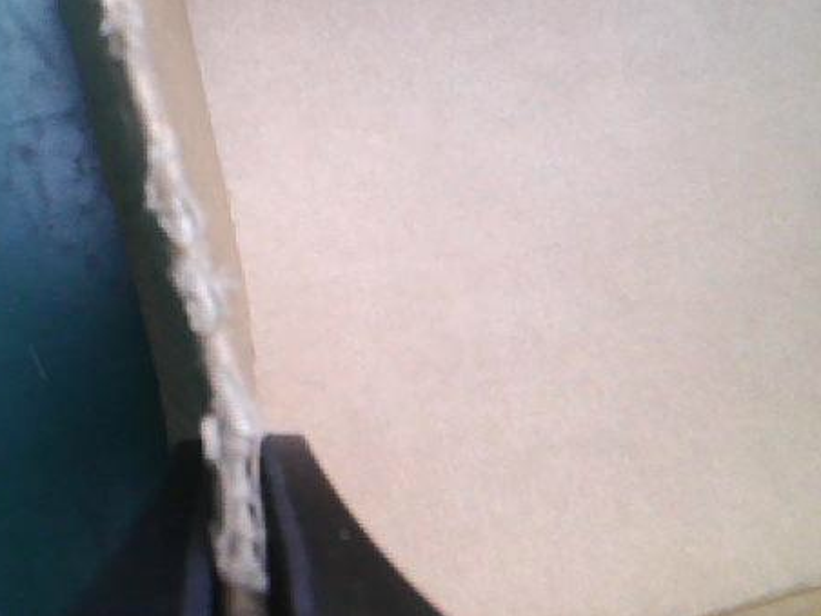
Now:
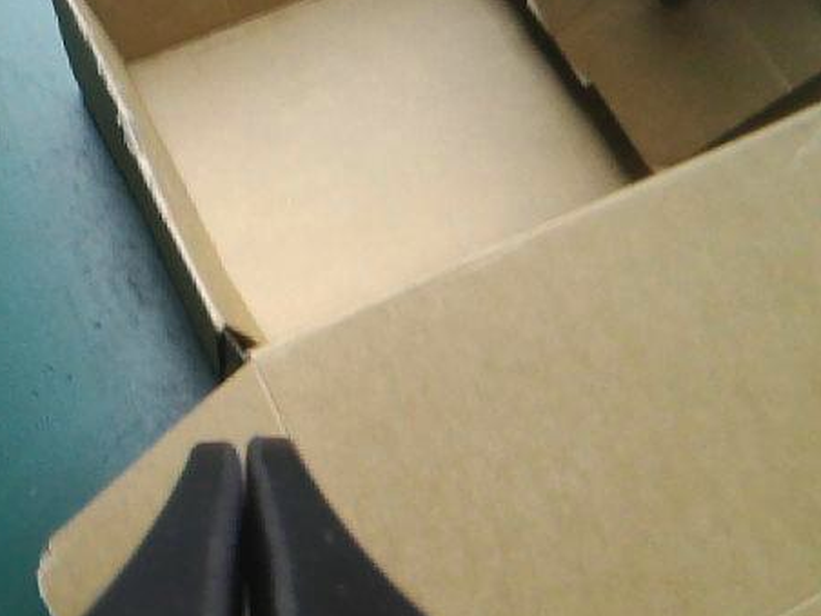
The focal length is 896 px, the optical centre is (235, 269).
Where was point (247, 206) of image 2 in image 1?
[370, 391]
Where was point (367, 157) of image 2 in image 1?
[653, 314]
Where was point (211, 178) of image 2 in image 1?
[303, 311]
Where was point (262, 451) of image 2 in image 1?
on the gripper
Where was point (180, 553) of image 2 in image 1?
on the gripper
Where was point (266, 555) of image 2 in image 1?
on the gripper
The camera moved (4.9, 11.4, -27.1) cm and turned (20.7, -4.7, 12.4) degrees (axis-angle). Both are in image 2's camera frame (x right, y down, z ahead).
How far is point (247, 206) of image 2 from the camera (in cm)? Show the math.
Same point in image 1: (370, 391)
Lens distortion: small
Without the rotation = (370, 391) rotated by (-20.7, 4.7, -12.4) degrees = (533, 710)
Disparity in y = 710 - 206 = 504 px
Pixels from centre = 710 - 269 = 441 px
Depth = (focal length * move down - pixels from centre * move ahead) / disparity = (896 * 11.4 - 441 * (-27.1)) / 504 = (10214.4 - (-11951.1)) / 504 = 22165.5 / 504 = 44.0 cm
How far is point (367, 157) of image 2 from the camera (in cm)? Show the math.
Same point in image 1: (653, 314)
Lens distortion: small
Without the rotation = (653, 314) rotated by (-20.7, 4.7, -12.4) degrees = (818, 552)
Disparity in x = 818 - 367 = 451 px
Pixels from centre = 818 - 235 = 583 px
Depth = (focal length * move right - pixels from centre * move ahead) / disparity = (896 * 4.9 - 583 * (-27.1)) / 451 = (4390.4 - (-15799.3)) / 451 = 20189.7 / 451 = 44.8 cm
